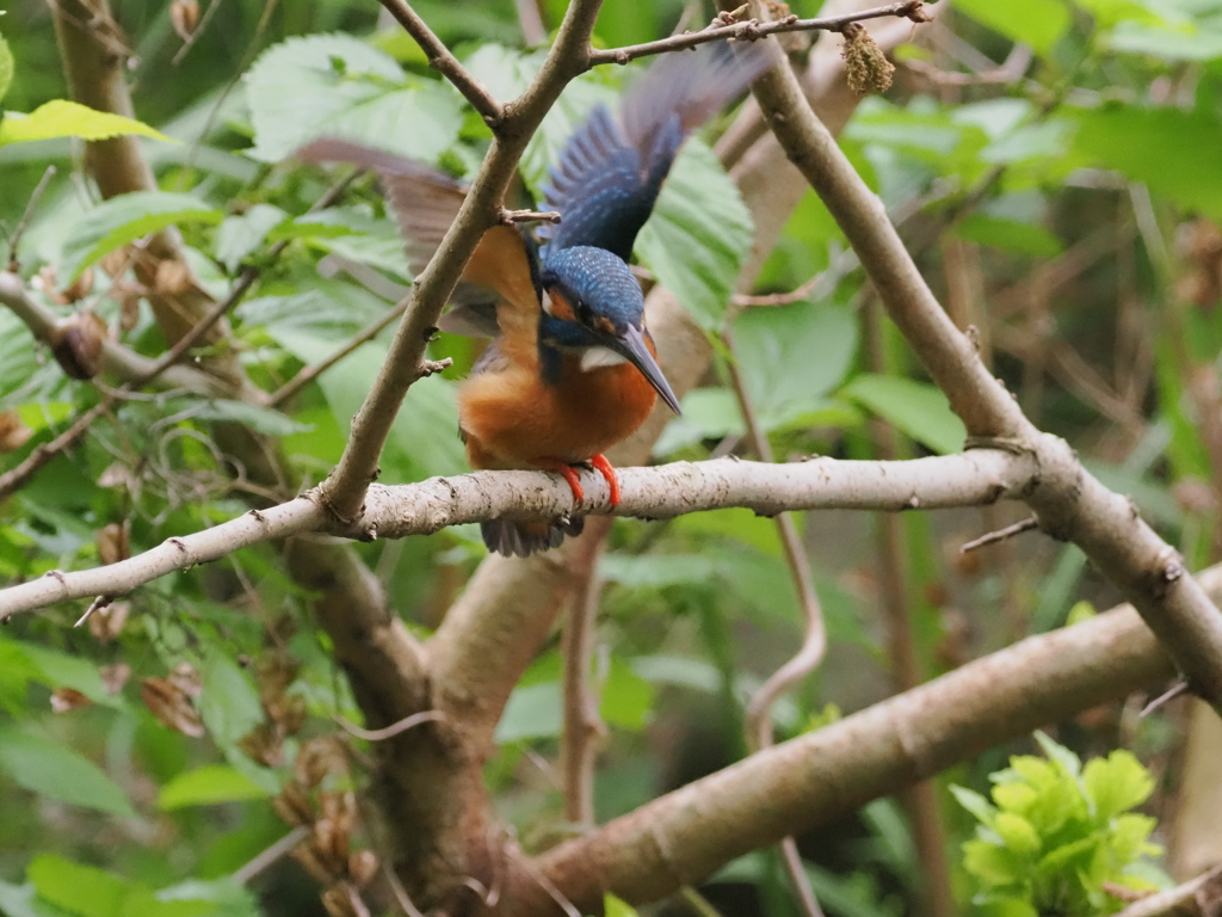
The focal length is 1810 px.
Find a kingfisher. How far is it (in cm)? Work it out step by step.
Position in the image: (562, 285)
Edges: (486, 542), (668, 54)
Size in the image = √((668 - 486)² + (542 - 54)²) = 521 px
Real size ≈ 15.5 cm
Distance from the camera = focal length × real size / size in the image = 1810 × 15.5 / 521 = 53.8 cm
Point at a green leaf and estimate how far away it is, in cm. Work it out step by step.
Position in the image: (346, 100)
Edges: (246, 86), (461, 117)
Size in the image = √((461 - 246)² + (117 - 86)²) = 217 px
Real size ≈ 6.4 cm
Distance from the camera = focal length × real size / size in the image = 1810 × 6.4 / 217 = 53.4 cm
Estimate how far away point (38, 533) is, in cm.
57.0
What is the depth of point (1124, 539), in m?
0.54
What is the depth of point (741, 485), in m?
0.48
